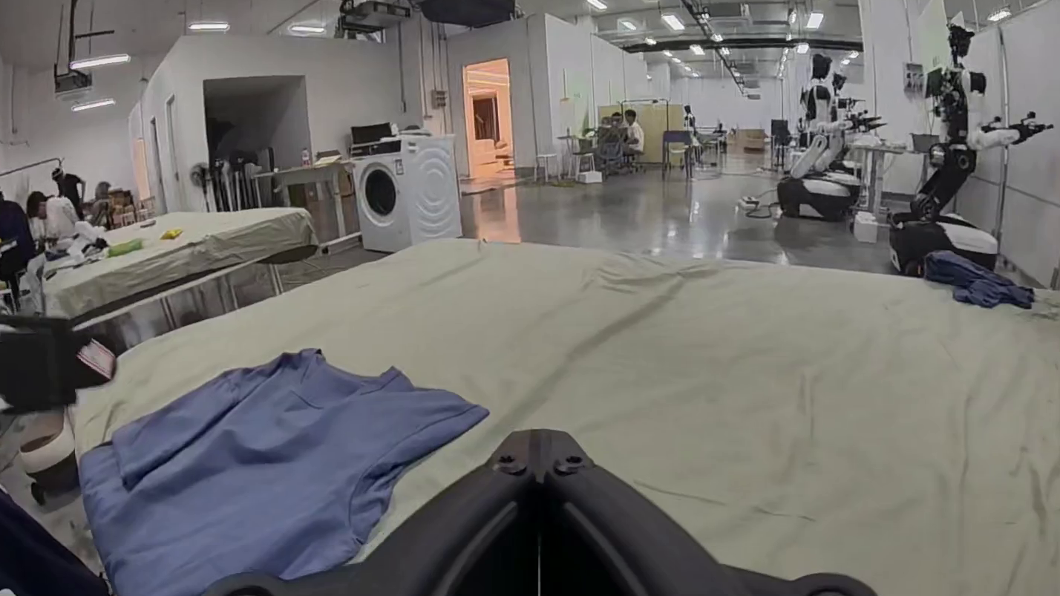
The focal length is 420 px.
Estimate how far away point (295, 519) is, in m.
0.281
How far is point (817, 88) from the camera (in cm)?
308.1
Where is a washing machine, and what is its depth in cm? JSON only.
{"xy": [407, 191], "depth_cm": 279.6}
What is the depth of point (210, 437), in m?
0.365
